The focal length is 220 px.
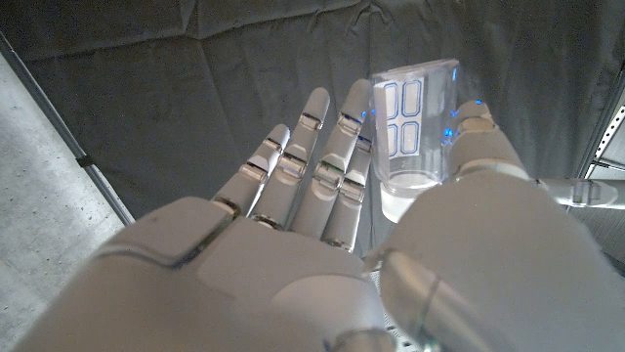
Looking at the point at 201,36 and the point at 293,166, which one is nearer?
the point at 293,166

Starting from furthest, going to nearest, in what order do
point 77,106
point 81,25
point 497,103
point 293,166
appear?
point 497,103 > point 77,106 > point 81,25 > point 293,166

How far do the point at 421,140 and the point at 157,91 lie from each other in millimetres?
629

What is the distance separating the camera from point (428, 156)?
112 mm

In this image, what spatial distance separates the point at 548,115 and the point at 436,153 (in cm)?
91.5

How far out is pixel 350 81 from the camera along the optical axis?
0.56 metres

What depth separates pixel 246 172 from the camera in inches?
4.12

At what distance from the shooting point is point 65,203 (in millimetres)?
570

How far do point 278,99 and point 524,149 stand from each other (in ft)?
2.70

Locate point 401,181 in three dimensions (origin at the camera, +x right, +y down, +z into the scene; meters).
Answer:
(0.046, -0.001, 0.118)

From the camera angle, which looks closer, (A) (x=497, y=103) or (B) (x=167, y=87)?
(B) (x=167, y=87)

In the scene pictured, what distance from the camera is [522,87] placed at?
642 mm

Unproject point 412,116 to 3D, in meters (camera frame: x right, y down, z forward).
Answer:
(0.048, -0.031, 0.107)

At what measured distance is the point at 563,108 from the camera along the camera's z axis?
2.264ft

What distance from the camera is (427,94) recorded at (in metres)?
0.10

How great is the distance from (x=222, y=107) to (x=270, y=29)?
20.7cm

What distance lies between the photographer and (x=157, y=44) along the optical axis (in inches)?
19.02

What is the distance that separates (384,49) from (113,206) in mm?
865

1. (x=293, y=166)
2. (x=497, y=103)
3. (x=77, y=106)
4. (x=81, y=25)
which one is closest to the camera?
(x=293, y=166)

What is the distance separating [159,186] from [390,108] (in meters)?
0.72

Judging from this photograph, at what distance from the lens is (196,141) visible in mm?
587

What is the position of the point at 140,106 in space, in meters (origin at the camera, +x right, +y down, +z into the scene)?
(-0.434, -0.176, 0.534)
